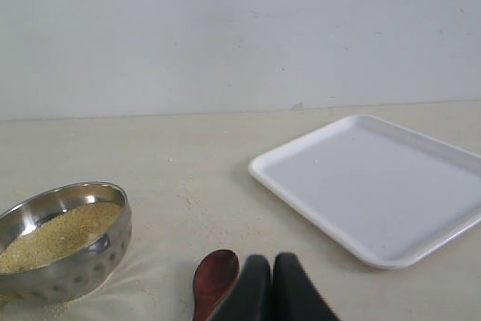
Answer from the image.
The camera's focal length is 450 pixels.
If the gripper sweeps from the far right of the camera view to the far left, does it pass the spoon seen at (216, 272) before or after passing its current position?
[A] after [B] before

[A]

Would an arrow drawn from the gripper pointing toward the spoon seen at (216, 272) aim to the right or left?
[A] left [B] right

[A]

